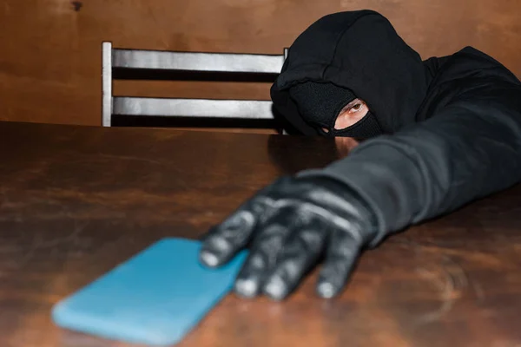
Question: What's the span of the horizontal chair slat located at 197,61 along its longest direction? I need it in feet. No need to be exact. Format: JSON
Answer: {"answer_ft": 1}

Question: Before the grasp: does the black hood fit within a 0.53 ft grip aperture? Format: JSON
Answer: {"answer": false}

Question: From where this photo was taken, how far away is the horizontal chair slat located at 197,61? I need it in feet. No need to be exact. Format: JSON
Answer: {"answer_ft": 7}

